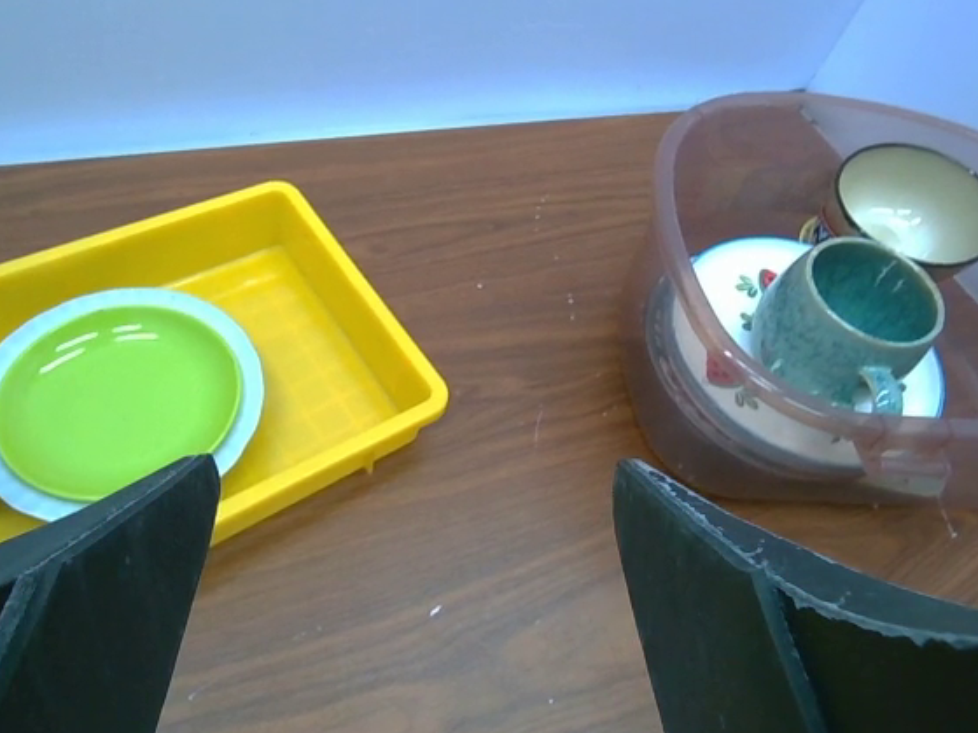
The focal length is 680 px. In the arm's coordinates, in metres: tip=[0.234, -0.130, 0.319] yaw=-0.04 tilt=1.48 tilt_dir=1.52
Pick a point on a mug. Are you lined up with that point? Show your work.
Mug: pixel (821, 343)
Spot straight below the gripper: (357, 718)
Gap right in the image ~ 0.277 m
Gap up in the image ~ 0.199 m
Image right, in the arm's axes = (cos(yaw), sin(yaw)) = (cos(-0.04), sin(-0.04)) = (0.999, -0.040)
Image up, in the arm's axes = (-sin(yaw), cos(yaw)) = (0.040, 0.999)
Move = gap right * image right + gap up * image up = 0.277 * (0.999, -0.040) + 0.199 * (0.040, 0.999) = (0.285, 0.188) m
Goal = tip + move = (0.234, -0.130) + (0.285, 0.188) = (0.519, 0.058) m
Length of the move = sqrt(0.285**2 + 0.188**2) = 0.341 m
Lined up (within 0.02 m)? 0.341 >= 0.02, so no
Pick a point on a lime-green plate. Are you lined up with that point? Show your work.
Lime-green plate: pixel (130, 390)
Spot straight below the gripper: (357, 718)
Gap right in the image ~ -0.167 m
Gap up in the image ~ 0.187 m
Image right, in the arm's axes = (cos(yaw), sin(yaw)) = (cos(-0.04), sin(-0.04)) = (0.999, -0.040)
Image up, in the arm's axes = (-sin(yaw), cos(yaw)) = (0.040, 0.999)
Move = gap right * image right + gap up * image up = -0.167 * (0.999, -0.040) + 0.187 * (0.040, 0.999) = (-0.159, 0.193) m
Goal = tip + move = (0.234, -0.130) + (-0.159, 0.193) = (0.075, 0.063) m
Length of the move = sqrt((-0.159)**2 + 0.193**2) = 0.250 m
Lined up (within 0.02 m)? 0.250 >= 0.02, so no
